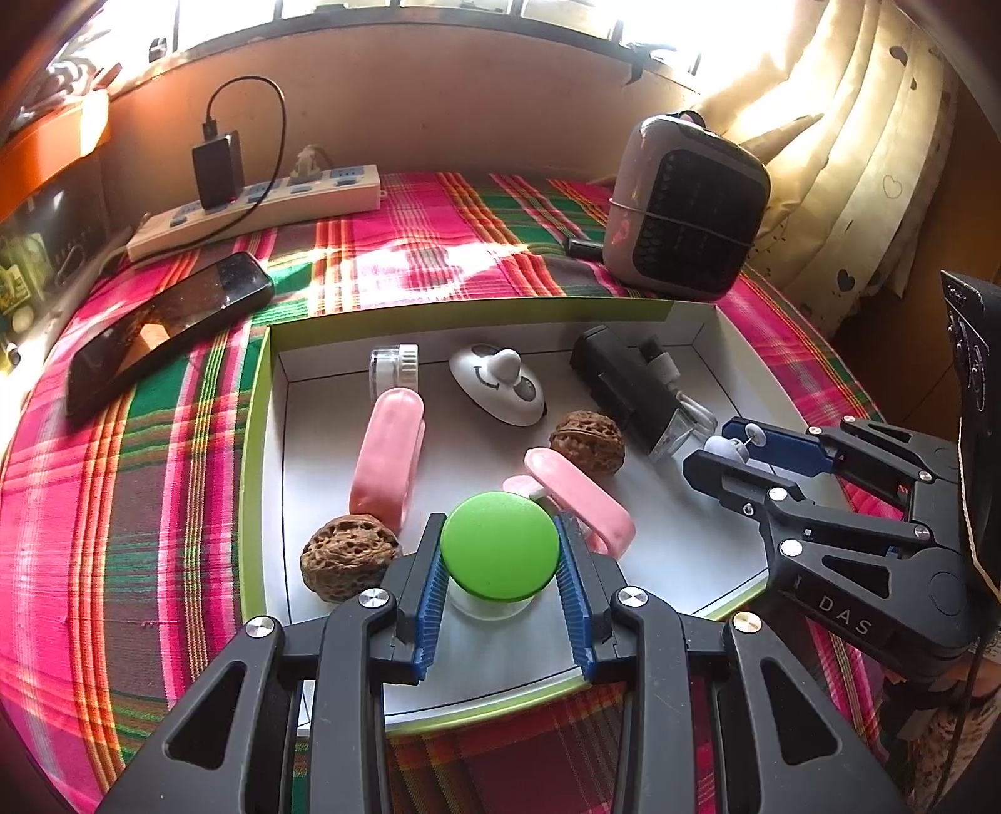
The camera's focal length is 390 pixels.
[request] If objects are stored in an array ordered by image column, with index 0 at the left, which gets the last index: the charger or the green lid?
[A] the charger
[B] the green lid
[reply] B
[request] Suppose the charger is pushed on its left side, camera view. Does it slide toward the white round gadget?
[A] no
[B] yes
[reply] B
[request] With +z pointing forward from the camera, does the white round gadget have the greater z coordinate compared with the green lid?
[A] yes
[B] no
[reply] A
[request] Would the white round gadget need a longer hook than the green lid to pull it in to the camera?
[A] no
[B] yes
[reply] B
